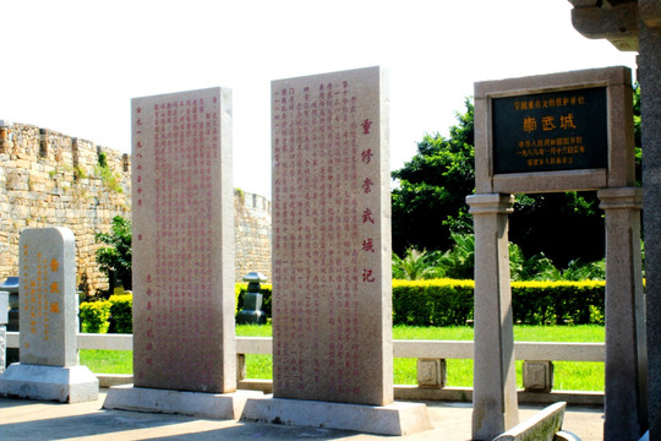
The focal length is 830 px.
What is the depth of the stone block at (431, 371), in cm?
643.8
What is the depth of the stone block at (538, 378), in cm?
614.5
